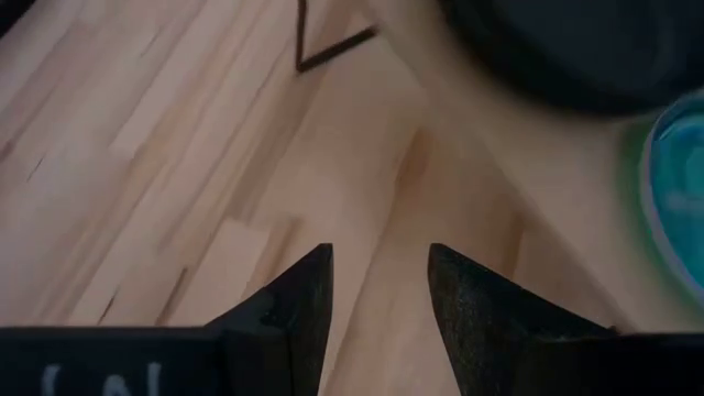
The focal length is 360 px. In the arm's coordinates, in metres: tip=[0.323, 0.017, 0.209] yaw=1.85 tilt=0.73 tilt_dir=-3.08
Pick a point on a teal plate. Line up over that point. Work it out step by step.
Teal plate: pixel (673, 150)
Where the gripper would land: (320, 310)
Error right in the picture ≈ 0.207 m
Error up in the picture ≈ 0.088 m
Picture right, in the arm's axes = (cos(yaw), sin(yaw)) = (cos(1.85), sin(1.85)) = (-0.276, 0.961)
Picture up, in the arm's axes = (-sin(yaw), cos(yaw)) = (-0.961, -0.276)
Move = error right * picture right + error up * picture up = 0.207 * (-0.276, 0.961) + 0.088 * (-0.961, -0.276) = (-0.142, 0.175) m
New position = tip + move = (0.323, 0.017) + (-0.142, 0.175) = (0.181, 0.192) m
Distance to move = sqrt((-0.142)^2 + 0.175^2) = 0.225 m
Lined up to begin with (within 0.02 m)? 0.225 >= 0.02, so no
